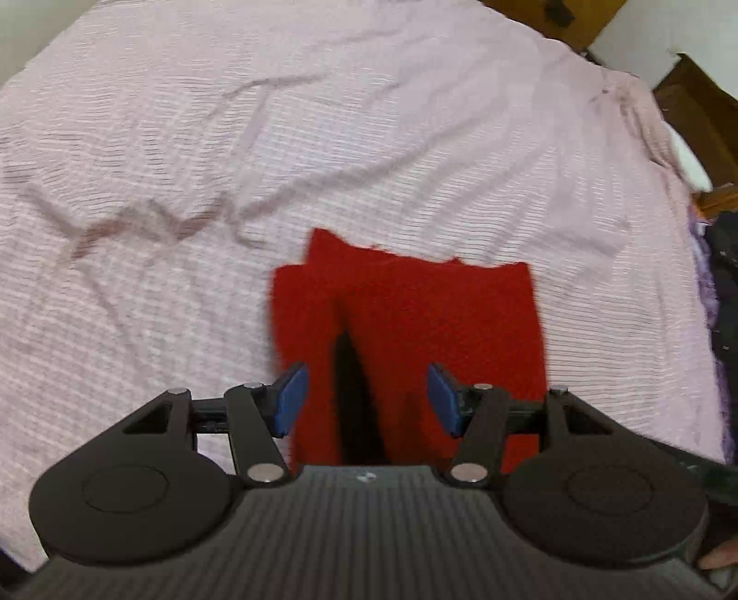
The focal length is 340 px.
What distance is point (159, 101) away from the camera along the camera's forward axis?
0.326 m

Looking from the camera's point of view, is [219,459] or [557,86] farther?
[557,86]

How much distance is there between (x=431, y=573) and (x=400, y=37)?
81.7cm

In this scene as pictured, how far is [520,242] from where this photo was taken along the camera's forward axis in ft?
1.371

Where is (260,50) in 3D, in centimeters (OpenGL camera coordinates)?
(-17.5, 38.7, -42.6)

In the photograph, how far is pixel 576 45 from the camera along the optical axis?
5.674ft

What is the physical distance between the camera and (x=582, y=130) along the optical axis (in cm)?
70.3

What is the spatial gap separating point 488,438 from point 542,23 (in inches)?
112.16

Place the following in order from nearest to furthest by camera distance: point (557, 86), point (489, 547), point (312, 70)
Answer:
point (489, 547)
point (312, 70)
point (557, 86)

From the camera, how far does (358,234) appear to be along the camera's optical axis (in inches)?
13.47

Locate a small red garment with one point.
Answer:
(415,323)

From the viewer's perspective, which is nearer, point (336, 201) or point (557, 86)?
point (336, 201)

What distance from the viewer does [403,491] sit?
5.6cm

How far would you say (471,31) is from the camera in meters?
0.779

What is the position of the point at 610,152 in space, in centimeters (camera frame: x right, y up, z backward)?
(66.0, 39.2, -72.3)

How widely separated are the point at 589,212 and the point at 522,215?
0.643 feet

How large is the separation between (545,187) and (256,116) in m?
0.443

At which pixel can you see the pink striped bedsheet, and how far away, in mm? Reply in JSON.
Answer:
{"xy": [230, 138], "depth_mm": 334}

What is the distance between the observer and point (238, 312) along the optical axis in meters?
0.272
